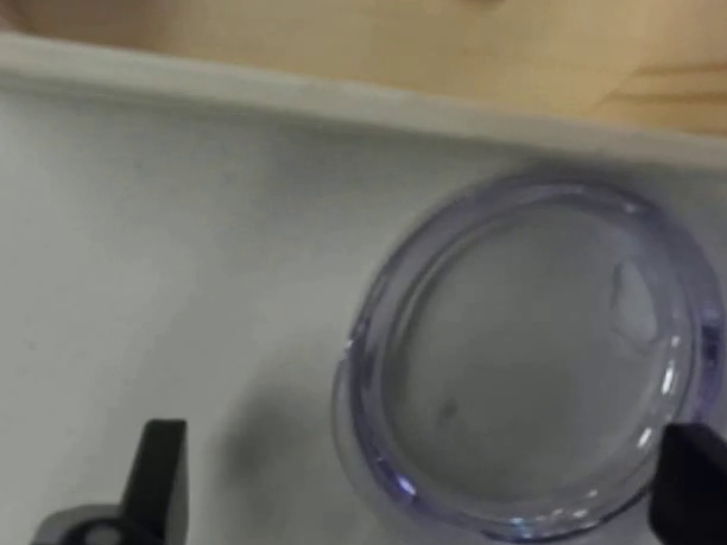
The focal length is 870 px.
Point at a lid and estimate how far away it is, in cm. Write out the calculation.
Position in the image: (539, 340)
Endpoints: (479, 534), (595, 184)
Apparent span = √((595 − 479)² + (534 − 184)²) = 369 px
Physical span ≈ 7.7 cm
Depth = focal length × physical span / apparent span = 870 × 7.7 / 369 = 18.2 cm
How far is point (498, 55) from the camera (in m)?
0.164
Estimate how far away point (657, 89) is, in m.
0.161
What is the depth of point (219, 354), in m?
0.176
